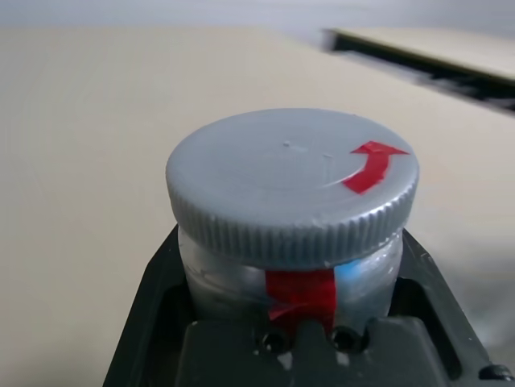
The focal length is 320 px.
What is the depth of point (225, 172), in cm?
7.2
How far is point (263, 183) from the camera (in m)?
0.069
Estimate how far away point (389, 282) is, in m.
0.078
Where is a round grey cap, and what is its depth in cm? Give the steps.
Position in the image: (278, 189)
Opposite edges: (168, 189), (414, 189)
Span in pixels = 414 - 168 = 246 px
Physical span ≈ 5.4 cm
Distance from the camera = focal length * physical span / span in pixels = 320 * 5.4 / 246 = 7.0 cm
